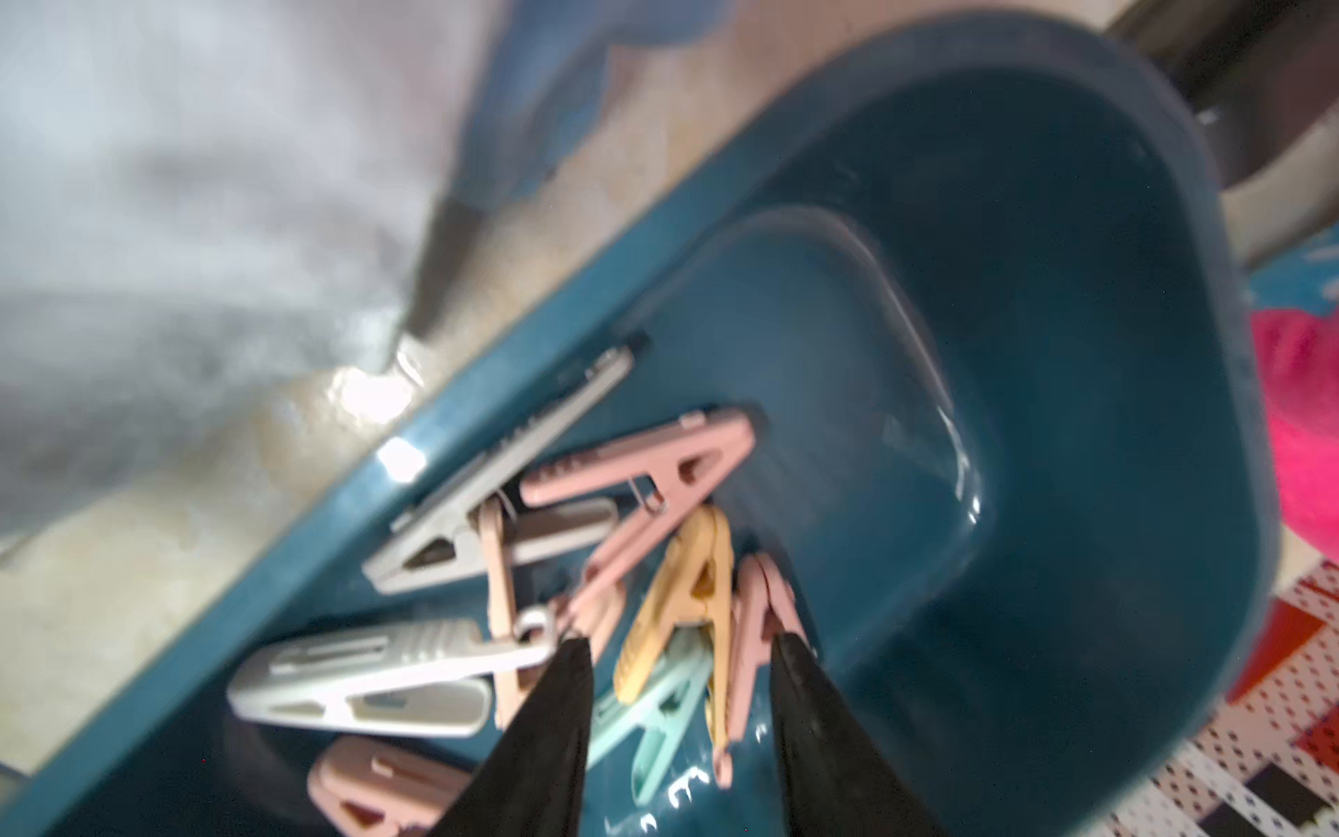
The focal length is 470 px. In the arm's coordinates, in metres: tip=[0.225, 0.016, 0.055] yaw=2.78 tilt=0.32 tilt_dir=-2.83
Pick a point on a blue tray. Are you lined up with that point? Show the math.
Blue tray: at (936, 271)
Where the gripper would land: (641, 562)
Error right in the image ≈ 0.071 m
Error up in the image ≈ 0.076 m
Image right, in the arm's axes = (cos(yaw), sin(yaw)) = (cos(2.78), sin(2.78)) = (-0.935, 0.354)
Image up, in the arm's axes = (-sin(yaw), cos(yaw)) = (-0.354, -0.935)
Move = error right × image right + error up × image up = 0.071 × (-0.935, 0.354) + 0.076 × (-0.354, -0.935) = (-0.093, -0.046) m
Target = tip + move = (0.225, 0.016) + (-0.093, -0.046) = (0.132, -0.030) m
Length of the move = √((-0.093)² + (-0.046)²) = 0.104 m
Lined up (within 0.02 m)? 0.104 ≥ 0.02, so no
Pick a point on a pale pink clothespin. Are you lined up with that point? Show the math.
Pale pink clothespin: at (379, 789)
Where the gripper would land: (641, 562)
Error right in the image ≈ -0.073 m
Error up in the image ≈ -0.051 m
Image right, in the arm's axes = (cos(yaw), sin(yaw)) = (cos(2.78), sin(2.78)) = (-0.935, 0.354)
Image up, in the arm's axes = (-sin(yaw), cos(yaw)) = (-0.354, -0.935)
Move = error right × image right + error up × image up = -0.073 × (-0.935, 0.354) + (-0.051) × (-0.354, -0.935) = (0.086, 0.022) m
Target = tip + move = (0.225, 0.016) + (0.086, 0.022) = (0.311, 0.038) m
Length of the move = √(0.086² + 0.022²) = 0.089 m
Lined up (within 0.02 m)? 0.089 ≥ 0.02, so no
